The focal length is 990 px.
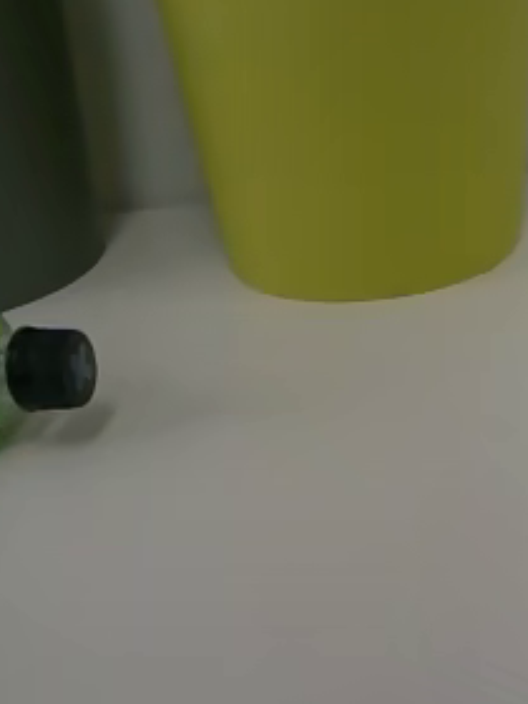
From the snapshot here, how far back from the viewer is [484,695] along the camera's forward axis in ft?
0.79

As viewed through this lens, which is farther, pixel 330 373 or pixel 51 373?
pixel 330 373

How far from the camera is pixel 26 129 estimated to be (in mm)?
520

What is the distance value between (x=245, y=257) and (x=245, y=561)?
0.23m

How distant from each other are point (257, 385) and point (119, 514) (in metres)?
0.10

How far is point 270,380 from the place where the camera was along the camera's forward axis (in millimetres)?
418

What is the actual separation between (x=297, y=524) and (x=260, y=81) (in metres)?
0.21

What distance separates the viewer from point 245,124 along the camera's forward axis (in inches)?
18.07

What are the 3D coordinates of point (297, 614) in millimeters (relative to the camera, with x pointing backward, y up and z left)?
(-280, -76, -10)

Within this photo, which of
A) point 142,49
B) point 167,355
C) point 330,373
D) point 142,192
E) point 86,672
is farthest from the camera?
point 142,192

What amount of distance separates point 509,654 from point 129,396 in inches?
8.69

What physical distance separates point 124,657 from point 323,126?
0.840 feet

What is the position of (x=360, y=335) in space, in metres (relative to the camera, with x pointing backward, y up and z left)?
(-0.446, 0.006, -0.044)

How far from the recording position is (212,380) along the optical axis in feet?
1.40

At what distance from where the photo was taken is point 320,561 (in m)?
0.30

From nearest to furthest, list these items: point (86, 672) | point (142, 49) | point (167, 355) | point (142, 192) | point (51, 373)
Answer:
1. point (86, 672)
2. point (51, 373)
3. point (167, 355)
4. point (142, 49)
5. point (142, 192)

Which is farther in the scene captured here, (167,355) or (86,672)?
(167,355)

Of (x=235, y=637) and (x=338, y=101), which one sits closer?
(x=235, y=637)

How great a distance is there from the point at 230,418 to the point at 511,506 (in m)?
0.13

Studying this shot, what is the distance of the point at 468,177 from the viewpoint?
463mm

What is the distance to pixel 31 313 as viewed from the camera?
53.1 cm

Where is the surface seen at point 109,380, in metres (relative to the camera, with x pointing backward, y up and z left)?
(-0.443, -0.014, 0.067)

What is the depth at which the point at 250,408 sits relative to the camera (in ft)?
1.31
